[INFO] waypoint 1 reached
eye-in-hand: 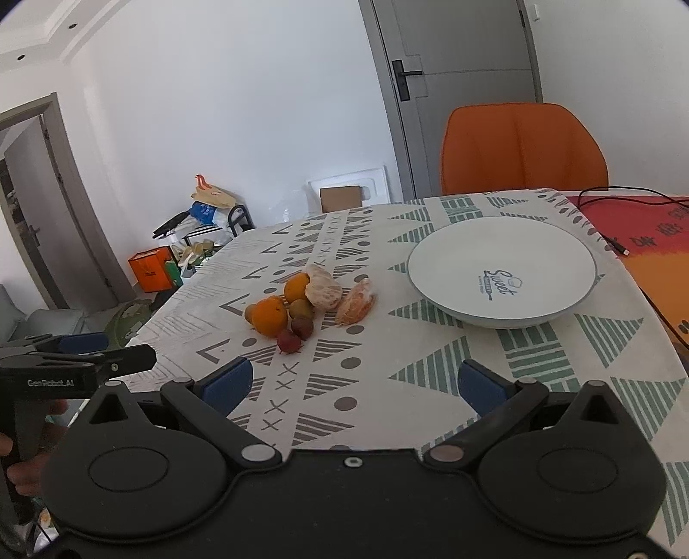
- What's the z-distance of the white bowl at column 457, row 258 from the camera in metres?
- about 0.37 metres
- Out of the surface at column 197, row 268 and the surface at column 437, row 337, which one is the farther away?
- the surface at column 197, row 268
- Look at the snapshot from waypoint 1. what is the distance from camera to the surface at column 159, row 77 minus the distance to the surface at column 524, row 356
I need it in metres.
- about 1.27 metres
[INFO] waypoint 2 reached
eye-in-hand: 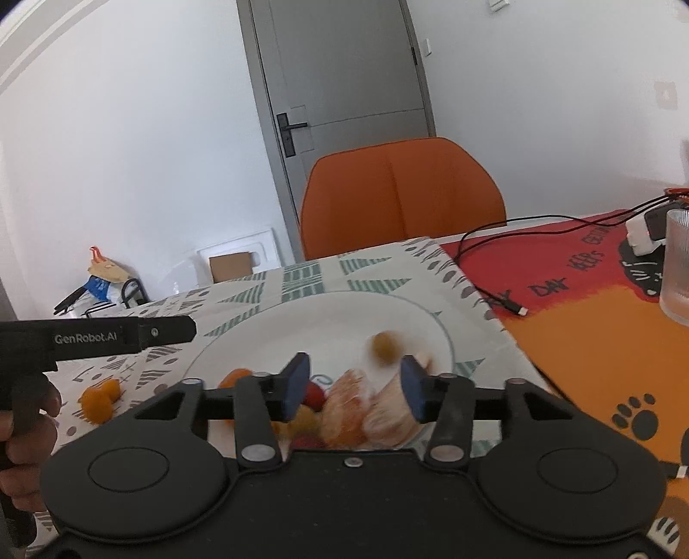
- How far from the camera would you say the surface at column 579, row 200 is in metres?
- about 0.67 metres
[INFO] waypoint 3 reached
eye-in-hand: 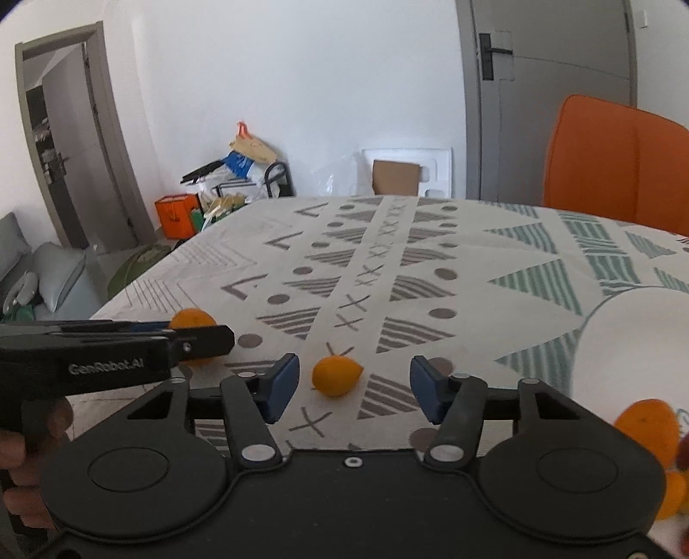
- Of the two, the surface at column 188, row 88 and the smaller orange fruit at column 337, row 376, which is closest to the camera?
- the smaller orange fruit at column 337, row 376
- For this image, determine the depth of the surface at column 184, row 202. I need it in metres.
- about 2.00 metres
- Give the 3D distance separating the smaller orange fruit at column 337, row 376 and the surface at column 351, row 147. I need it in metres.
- about 1.60 metres
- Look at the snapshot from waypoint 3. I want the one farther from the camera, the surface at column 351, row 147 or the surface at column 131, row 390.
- the surface at column 351, row 147
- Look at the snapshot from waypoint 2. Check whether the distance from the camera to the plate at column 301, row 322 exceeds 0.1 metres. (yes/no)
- yes
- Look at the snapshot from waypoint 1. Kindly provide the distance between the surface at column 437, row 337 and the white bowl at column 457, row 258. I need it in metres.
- about 0.12 metres
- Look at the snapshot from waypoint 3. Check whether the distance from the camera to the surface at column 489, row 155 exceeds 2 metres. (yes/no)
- no
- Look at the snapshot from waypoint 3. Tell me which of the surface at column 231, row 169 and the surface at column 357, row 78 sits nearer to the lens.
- the surface at column 357, row 78
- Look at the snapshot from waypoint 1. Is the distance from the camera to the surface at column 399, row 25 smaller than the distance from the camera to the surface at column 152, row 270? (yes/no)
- yes
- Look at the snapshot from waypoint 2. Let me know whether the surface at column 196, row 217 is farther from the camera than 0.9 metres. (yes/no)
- yes
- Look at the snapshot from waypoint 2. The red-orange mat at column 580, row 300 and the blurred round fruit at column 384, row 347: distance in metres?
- about 0.22 metres
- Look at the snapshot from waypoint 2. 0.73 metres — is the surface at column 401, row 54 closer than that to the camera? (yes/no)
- no
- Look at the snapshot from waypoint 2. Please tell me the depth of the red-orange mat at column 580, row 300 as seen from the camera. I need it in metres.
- about 0.28 metres
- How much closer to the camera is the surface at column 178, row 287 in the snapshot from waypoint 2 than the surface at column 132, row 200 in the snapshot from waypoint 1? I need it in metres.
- 0.54 metres
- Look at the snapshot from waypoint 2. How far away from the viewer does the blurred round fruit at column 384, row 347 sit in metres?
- about 0.25 metres
